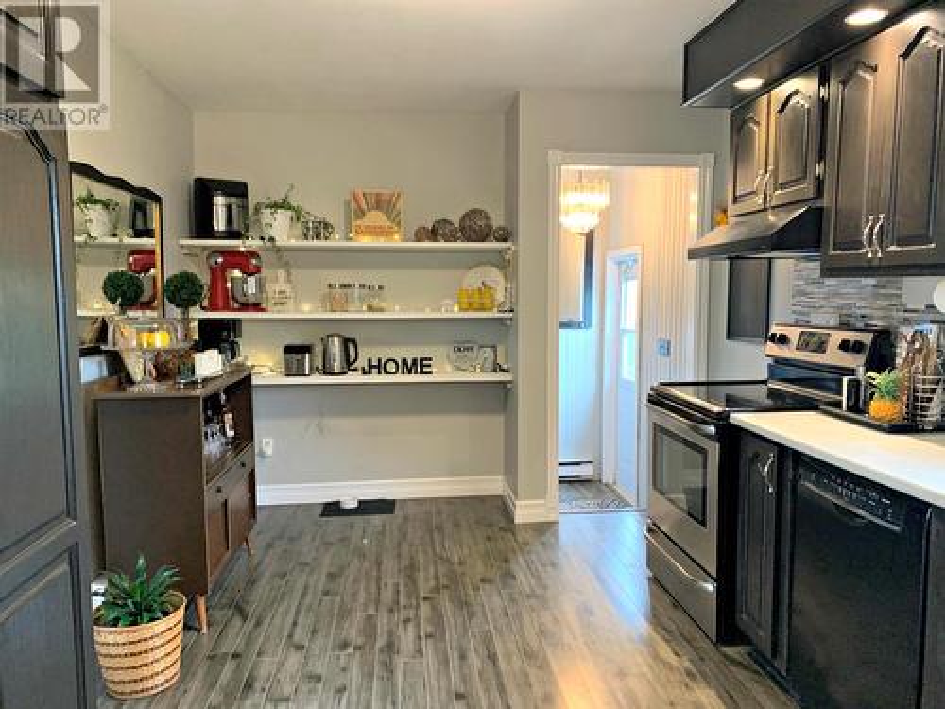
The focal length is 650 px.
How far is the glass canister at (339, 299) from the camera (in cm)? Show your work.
Edge pixels: (338, 282), (338, 311)
Real size: about 18.7 cm
Apparent size = 311 - 282 = 29 px
Distance = focal length * real size / apparent size = 650 * 18.7 / 29 = 419.1 cm
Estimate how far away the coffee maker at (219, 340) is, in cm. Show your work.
Edge pixels: (195, 344), (240, 344)
Real size: about 28.3 cm
Apparent size = 240 - 195 = 45 px
Distance = focal length * real size / apparent size = 650 * 28.3 / 45 = 408.8 cm
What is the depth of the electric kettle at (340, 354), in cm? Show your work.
Edge pixels: (339, 333), (339, 375)
Real size: about 27.1 cm
Apparent size = 375 - 333 = 42 px
Distance = focal length * real size / apparent size = 650 * 27.1 / 42 = 419.4 cm
